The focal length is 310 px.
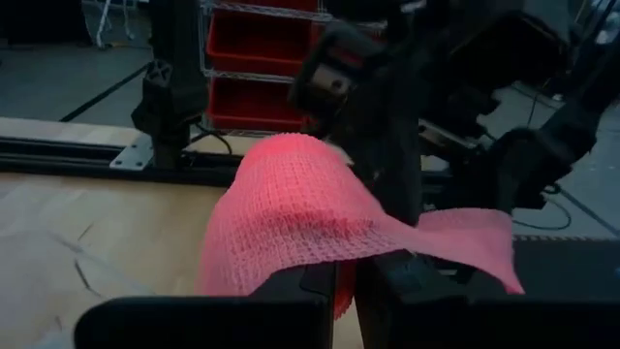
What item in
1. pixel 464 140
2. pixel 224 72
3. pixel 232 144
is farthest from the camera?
pixel 224 72

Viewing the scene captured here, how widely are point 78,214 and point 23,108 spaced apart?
2.717 m

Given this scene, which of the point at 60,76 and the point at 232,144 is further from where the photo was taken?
the point at 60,76

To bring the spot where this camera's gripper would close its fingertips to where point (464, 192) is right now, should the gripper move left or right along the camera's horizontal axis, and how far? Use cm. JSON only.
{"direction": "right", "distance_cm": 9.5}

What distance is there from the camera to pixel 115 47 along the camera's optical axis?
3980 mm

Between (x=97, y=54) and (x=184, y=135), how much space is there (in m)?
4.226

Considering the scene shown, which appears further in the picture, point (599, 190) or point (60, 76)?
point (60, 76)

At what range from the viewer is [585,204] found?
6.984ft

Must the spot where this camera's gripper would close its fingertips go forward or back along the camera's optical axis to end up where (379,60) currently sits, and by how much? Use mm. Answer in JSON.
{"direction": "forward", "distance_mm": 73}

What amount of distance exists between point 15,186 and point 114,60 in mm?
3892

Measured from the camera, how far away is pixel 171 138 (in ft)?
1.481

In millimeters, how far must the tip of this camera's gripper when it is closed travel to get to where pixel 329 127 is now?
102

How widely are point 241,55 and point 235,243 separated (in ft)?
5.567

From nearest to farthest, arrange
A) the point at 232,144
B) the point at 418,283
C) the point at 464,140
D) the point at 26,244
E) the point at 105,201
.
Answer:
the point at 418,283 < the point at 464,140 < the point at 26,244 < the point at 105,201 < the point at 232,144

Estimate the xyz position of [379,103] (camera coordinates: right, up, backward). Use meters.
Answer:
(0.038, 0.042, -0.178)

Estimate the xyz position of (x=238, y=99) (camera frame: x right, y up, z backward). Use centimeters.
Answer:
(-41.7, 44.4, -178.7)

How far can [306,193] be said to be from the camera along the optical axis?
0.088m

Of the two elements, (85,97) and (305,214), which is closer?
(305,214)

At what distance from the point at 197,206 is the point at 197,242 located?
2.87 inches

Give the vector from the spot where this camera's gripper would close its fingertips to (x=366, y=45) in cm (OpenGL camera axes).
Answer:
(2.2, 9.6, -7.2)

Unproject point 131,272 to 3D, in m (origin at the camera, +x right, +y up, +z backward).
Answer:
(-0.198, -0.104, -0.341)

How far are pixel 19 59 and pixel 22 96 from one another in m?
1.173

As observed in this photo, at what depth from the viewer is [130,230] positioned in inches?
15.48

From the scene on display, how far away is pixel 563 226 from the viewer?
187.1cm

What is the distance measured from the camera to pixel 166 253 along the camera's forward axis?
37.0 centimetres

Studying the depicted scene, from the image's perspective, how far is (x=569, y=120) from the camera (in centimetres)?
46.9

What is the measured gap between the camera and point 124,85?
9.781 feet
